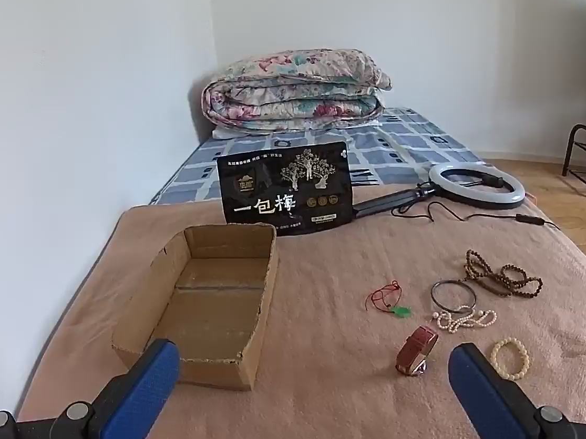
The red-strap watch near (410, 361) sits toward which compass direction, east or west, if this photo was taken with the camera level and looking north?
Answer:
east
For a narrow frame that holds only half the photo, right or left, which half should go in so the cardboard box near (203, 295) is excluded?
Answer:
right
